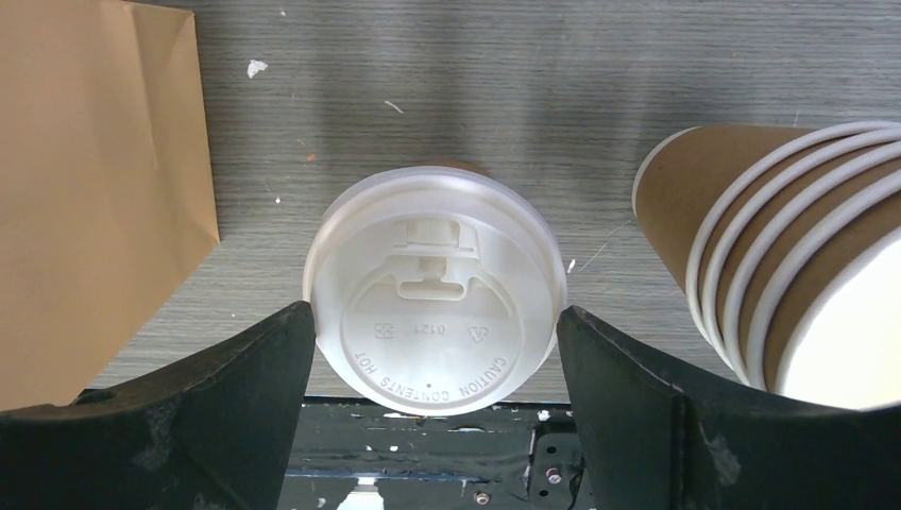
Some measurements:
Q: Left of the end effector or right of it, where's the paper bag at (107, 207)?
A: left
Q: Can you tell me the distance from the gripper's fingers to the white lid at (436, 276)? [centimeters] Roughly is fine. Say it as you would aloud.
A: two centimetres
